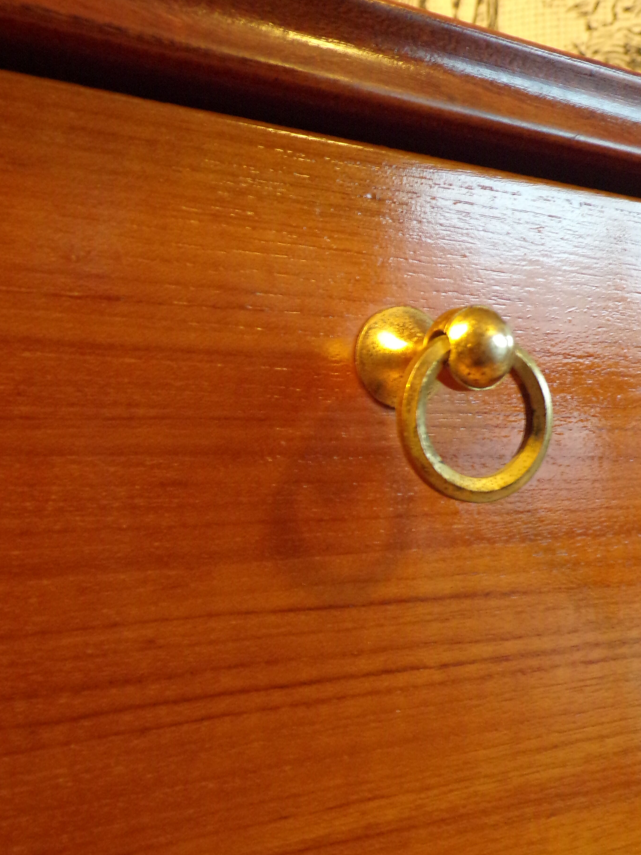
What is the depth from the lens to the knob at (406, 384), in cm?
18.4
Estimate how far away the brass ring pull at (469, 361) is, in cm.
18.4
